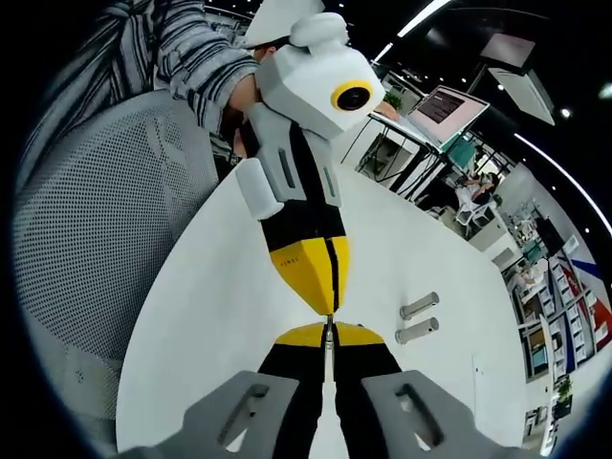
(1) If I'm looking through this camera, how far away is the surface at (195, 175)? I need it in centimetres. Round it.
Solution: 24 cm
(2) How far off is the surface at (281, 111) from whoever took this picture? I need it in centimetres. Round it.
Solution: 11 cm
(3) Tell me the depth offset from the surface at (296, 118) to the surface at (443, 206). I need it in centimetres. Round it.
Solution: 190 cm
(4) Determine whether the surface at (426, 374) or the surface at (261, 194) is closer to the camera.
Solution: The surface at (261, 194)
